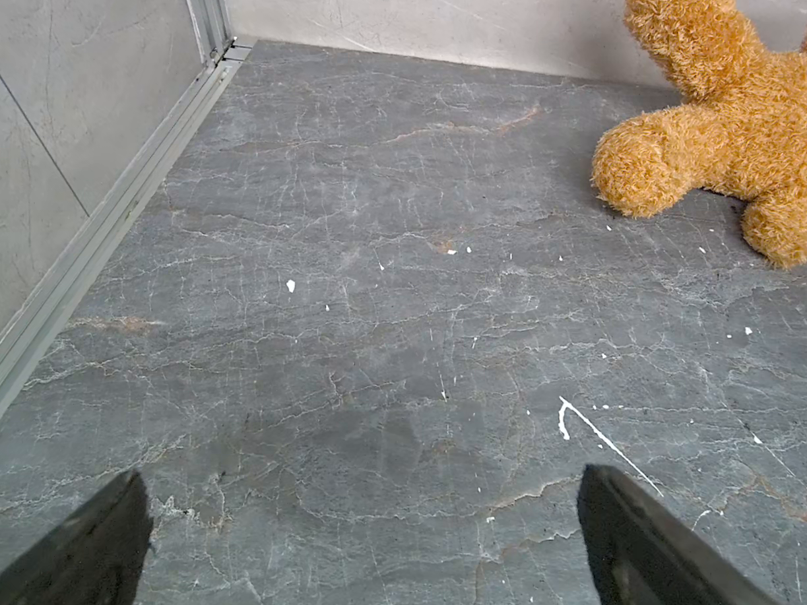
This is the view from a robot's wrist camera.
The brown teddy bear near x=762, y=138 — how much sideways and how much up or down to line up, in millimeters? Reply in plain English. To aim the arm at the brown teddy bear near x=762, y=138, jog it 307 mm right and 6 mm up.
Along the approach axis only, how far from the fingertips to the brown teddy bear near x=762, y=138, in millimeters? Reply in plain English. Measured along the approach axis, the fingertips are short of the brown teddy bear near x=762, y=138 by 281 mm.
